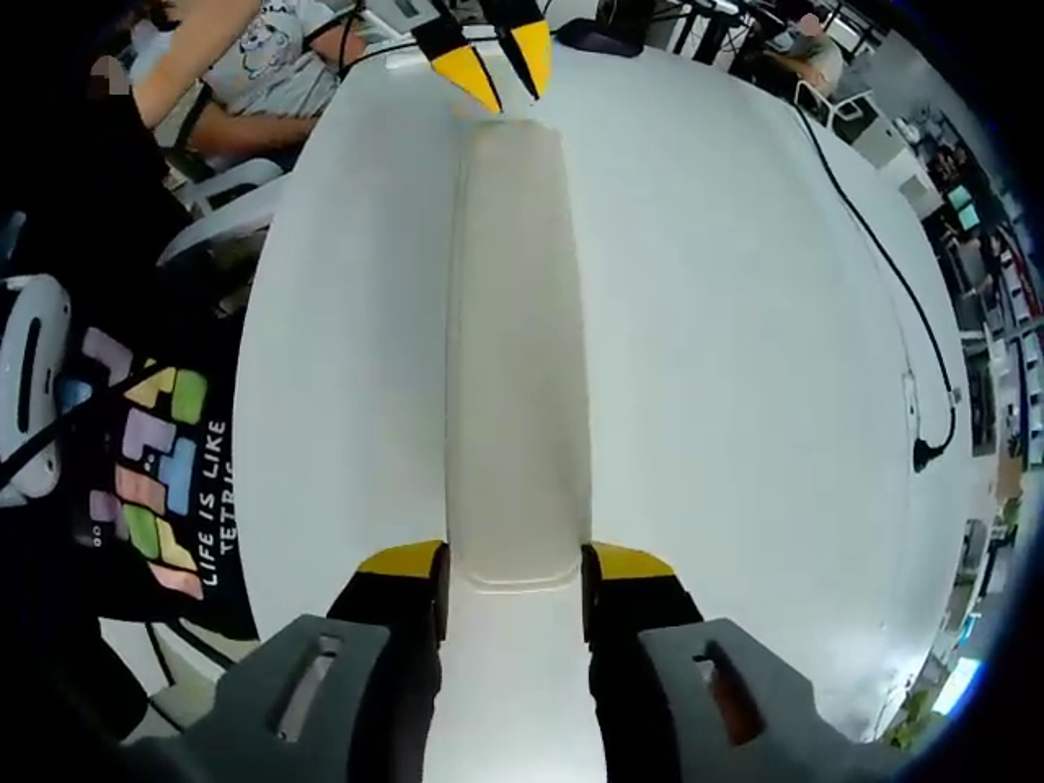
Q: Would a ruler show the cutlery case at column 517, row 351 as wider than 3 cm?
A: Yes.
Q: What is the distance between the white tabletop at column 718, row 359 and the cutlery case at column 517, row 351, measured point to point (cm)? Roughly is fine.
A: Around 12 cm.
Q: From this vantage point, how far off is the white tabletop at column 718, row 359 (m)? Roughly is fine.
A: Around 0.17 m.
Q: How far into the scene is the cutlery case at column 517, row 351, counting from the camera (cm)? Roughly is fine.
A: Around 13 cm.
